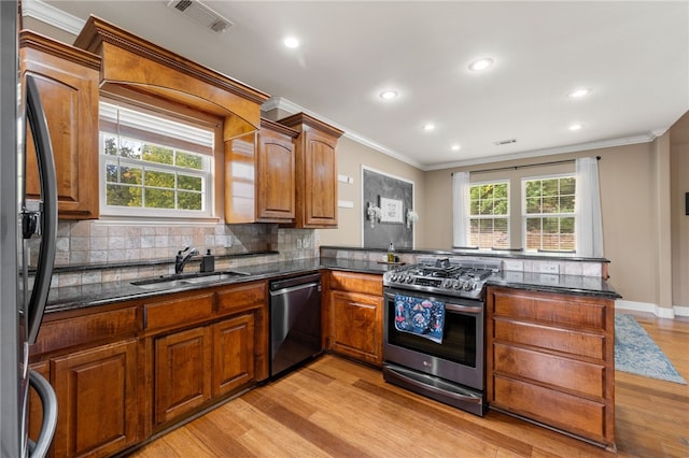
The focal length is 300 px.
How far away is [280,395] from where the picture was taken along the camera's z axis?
2.32 m

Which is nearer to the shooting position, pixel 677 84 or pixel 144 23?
pixel 144 23

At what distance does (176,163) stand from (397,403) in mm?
2694

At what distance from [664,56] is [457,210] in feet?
12.6

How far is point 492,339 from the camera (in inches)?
82.0

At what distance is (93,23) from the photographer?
167 cm

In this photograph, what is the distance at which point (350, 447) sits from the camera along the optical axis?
1.78 m

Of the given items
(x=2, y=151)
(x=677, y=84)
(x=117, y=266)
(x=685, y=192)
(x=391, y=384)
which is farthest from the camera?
(x=685, y=192)

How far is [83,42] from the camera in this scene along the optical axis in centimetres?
183

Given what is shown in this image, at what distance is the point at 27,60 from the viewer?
1580mm

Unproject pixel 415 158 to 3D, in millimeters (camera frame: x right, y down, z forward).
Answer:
(1411, -1411, 6031)

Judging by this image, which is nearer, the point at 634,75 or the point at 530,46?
the point at 530,46

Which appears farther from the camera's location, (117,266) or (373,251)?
(373,251)

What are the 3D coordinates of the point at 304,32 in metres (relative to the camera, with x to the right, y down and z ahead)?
(-0.29, -1.43, 2.20)

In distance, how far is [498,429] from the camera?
1946 mm

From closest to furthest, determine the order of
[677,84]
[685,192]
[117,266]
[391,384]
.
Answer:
[117,266]
[391,384]
[677,84]
[685,192]

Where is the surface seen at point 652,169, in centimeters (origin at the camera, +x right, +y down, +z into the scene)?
(465, -90, 455)

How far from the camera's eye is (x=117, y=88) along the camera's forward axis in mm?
2156

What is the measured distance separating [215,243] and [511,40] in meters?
3.00

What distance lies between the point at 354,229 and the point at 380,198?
0.91 m

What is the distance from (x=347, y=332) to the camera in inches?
113

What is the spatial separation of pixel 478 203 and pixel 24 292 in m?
6.44

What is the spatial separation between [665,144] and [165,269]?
6.47 m
